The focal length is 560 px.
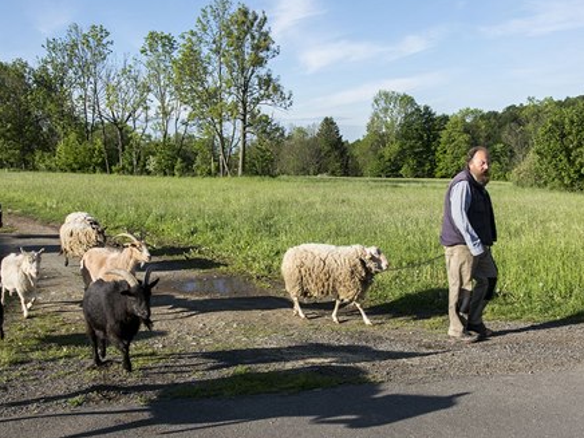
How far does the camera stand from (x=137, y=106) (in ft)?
245

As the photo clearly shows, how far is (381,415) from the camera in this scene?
220 inches

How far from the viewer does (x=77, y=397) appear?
6.22m

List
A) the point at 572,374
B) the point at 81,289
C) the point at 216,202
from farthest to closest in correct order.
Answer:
the point at 216,202 > the point at 81,289 > the point at 572,374

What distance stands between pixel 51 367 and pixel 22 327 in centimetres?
254

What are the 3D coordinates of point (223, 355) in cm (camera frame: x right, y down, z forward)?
(-96, 190, 778)

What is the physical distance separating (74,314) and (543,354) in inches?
315

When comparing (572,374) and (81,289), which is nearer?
(572,374)

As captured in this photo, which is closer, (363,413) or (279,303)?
(363,413)

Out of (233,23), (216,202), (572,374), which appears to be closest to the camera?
(572,374)

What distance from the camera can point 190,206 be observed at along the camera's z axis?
25.7 meters

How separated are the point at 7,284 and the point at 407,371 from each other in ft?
25.8

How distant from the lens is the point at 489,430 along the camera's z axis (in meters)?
5.18

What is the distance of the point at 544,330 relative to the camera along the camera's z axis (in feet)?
29.2

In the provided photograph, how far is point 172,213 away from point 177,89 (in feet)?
144

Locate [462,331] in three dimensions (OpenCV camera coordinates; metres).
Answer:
(2.65, 1.75, 8.52)

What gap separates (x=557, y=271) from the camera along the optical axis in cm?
1114

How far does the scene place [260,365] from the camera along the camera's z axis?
726 cm

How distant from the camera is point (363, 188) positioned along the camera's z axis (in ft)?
154

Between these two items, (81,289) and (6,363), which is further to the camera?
(81,289)

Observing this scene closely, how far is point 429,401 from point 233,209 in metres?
19.0

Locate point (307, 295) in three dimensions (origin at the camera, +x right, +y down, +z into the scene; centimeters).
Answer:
(30, 148, 1073)

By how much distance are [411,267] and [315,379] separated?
21.9 ft
